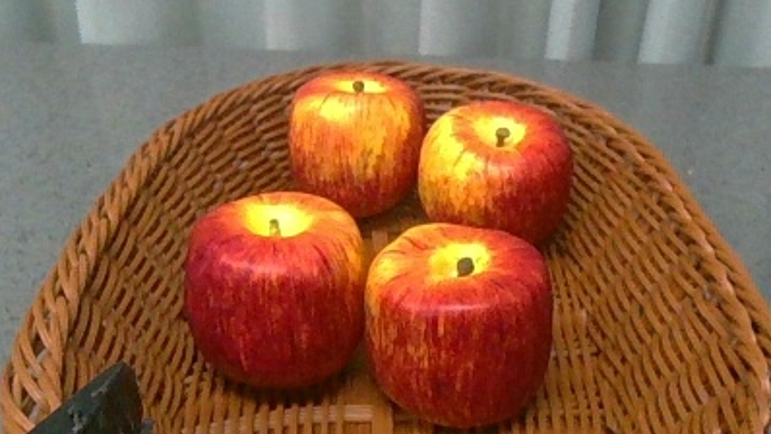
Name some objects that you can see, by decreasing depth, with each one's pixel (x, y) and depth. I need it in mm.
red apple: [355, 138], 355 mm
red apple: [508, 165], 328 mm
red apple: [274, 283], 253 mm
red apple: [460, 316], 246 mm

